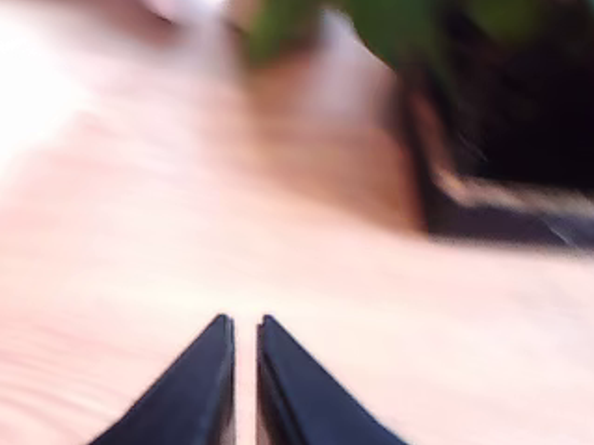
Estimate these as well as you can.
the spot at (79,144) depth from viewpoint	14 inches.
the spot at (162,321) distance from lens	13 inches.
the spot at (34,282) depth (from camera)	13 inches.
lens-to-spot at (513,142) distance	16 inches.
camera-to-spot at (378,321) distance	13 inches.
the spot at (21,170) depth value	14 inches.
